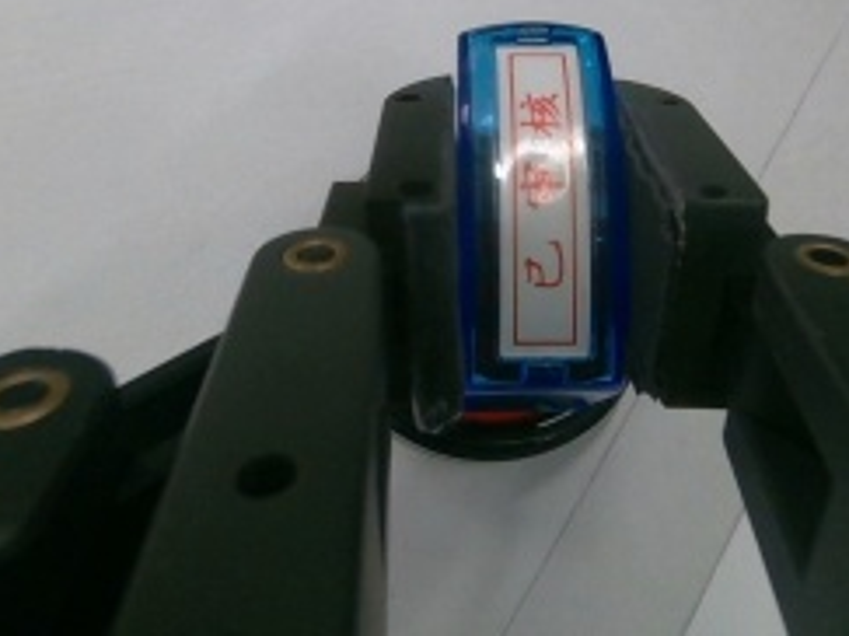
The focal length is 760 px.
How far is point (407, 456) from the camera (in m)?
0.150
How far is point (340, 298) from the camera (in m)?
0.073
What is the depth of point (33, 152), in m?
0.160
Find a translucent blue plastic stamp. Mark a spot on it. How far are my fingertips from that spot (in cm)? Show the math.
Where the fingertips would meet: at (512, 183), depth ≈ 10.8 cm
Translucent blue plastic stamp: at (543, 197), depth ≈ 10.1 cm
Forward = object depth − fingertip depth = 10.1 − 10.8 = -0.7 cm
Right of the fingertips ≈ 0.4 cm
Down from the fingertips ≈ 0.2 cm
Distance = √(forward² + right² + down²) = √((-0.7)² + 0.4² + 0.2²) = 0.8 cm
